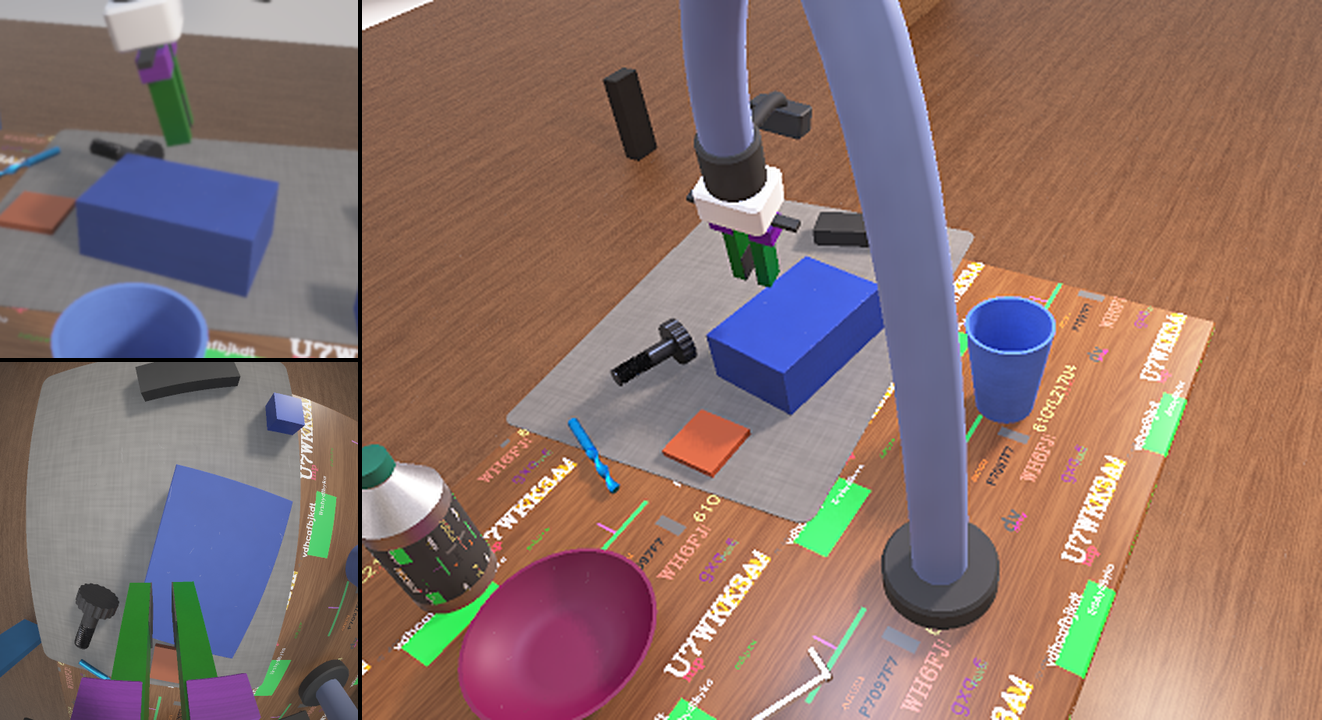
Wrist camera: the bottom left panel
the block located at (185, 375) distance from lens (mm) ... 179
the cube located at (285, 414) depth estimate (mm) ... 167
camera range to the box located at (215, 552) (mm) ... 165
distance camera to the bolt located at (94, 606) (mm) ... 191
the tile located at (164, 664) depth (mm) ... 238
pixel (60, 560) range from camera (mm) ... 238
